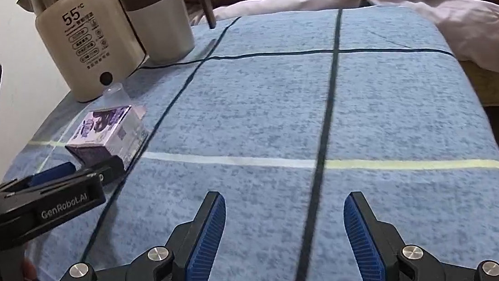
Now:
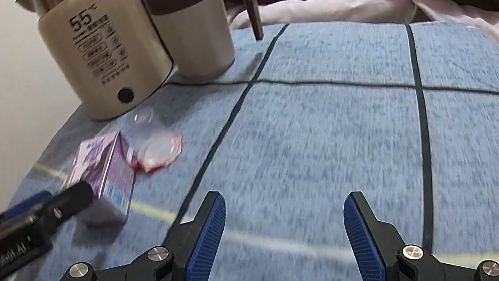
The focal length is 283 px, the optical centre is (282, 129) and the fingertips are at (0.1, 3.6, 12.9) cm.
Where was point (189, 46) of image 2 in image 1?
[156, 36]
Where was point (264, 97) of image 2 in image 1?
[211, 68]
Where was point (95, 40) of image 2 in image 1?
[82, 32]
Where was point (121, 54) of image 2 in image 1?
[103, 44]
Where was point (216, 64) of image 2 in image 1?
[178, 50]
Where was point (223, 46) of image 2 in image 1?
[184, 36]
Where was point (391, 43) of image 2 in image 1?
[320, 22]
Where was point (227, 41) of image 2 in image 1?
[187, 32]
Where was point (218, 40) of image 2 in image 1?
[180, 31]
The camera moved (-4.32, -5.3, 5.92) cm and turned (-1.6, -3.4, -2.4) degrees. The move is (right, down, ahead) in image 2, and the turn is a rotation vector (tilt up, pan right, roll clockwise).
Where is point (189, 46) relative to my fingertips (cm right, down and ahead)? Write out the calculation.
Same point in image 1: (156, 36)
Lens distortion: too large to triangulate
Depth by eye: about 28.0 cm
Right of the camera: about -9.9 cm
Down from the camera: about -8.9 cm
From the fingertips = (right, down, depth) - fingertips = (-9.9, -8.9, 28.0) - (0.1, 3.6, 12.9) = (-10.0, -12.5, 15.1) cm
If I closed now, would that point be between the fingertips? no
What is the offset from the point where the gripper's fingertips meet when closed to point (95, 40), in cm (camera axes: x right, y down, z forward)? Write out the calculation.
Same point in image 1: (82, 32)
Lens distortion: too large to triangulate
Depth by eye: about 24.5 cm
Right of the camera: about -20.2 cm
Down from the camera: about -9.6 cm
From the fingertips = (right, down, depth) - fingertips = (-20.2, -9.6, 24.5) - (0.1, 3.6, 12.9) = (-20.3, -13.2, 11.6) cm
If I closed now, would that point be between the fingertips? no
